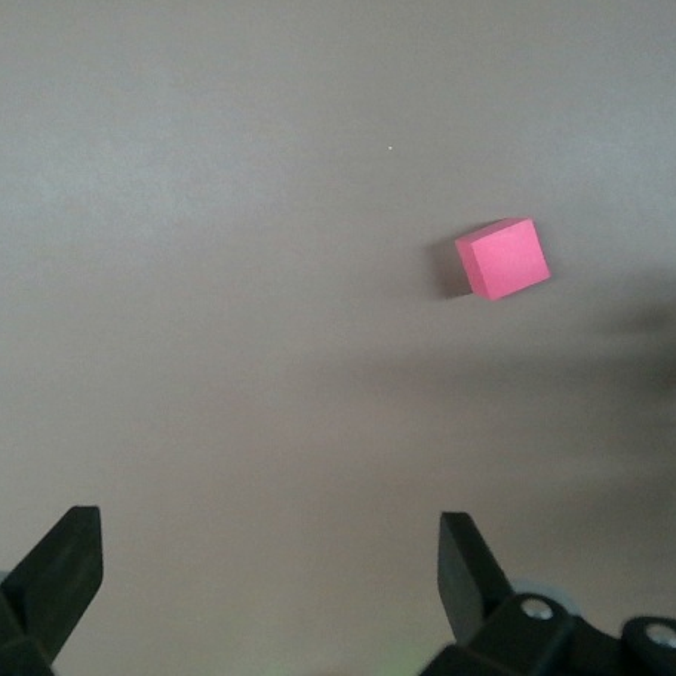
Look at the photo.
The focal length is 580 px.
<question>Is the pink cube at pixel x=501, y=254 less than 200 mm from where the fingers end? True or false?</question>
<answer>False</answer>
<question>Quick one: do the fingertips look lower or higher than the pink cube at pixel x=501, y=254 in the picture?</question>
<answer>Lower</answer>
